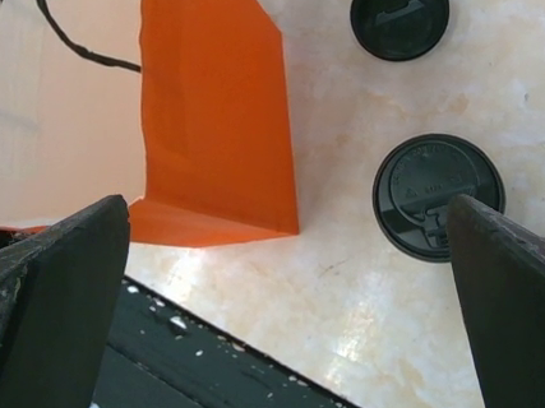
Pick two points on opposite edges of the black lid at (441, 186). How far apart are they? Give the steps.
True size ≈ 8.5 cm
Edge pixels: (388, 235), (480, 152)
Size in pixels = sqrt((480 - 388)^2 + (235 - 152)^2) = 124 px
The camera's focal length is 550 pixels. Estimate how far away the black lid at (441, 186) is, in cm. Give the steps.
Depth = focal length * true size / size in pixels = 550 * 8.5 / 124 = 37.7 cm
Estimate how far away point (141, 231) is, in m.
0.359
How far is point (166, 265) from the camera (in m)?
0.553
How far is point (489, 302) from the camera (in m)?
0.116
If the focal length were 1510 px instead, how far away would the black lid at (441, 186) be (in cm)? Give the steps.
Depth = focal length * true size / size in pixels = 1510 * 8.5 / 124 = 103.5 cm
